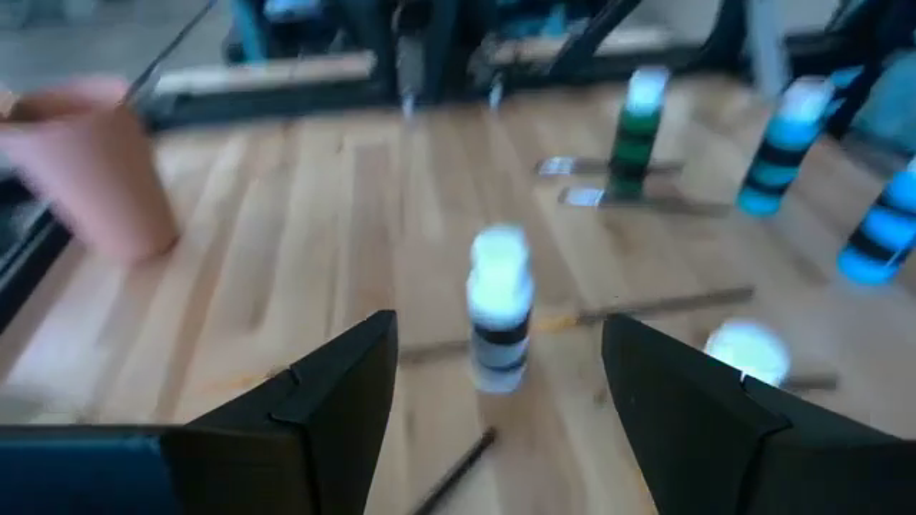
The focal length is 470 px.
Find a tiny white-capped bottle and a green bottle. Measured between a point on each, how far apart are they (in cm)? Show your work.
Tiny white-capped bottle: at (501, 281), depth: about 21.9 cm
Green bottle: at (640, 113), depth: about 36.6 cm
Offset in the image plane: about 17.7 cm
Depth offset = 36.6 - 21.9 = 14.7 cm
Straight-line distance = sqrt(offset in the image plane^2 + depth offset^2) = sqrt(17.7^2 + 14.7^2) = 23.0 cm
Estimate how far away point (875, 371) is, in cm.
27.3
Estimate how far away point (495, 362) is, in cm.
25.5
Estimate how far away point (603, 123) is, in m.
0.515
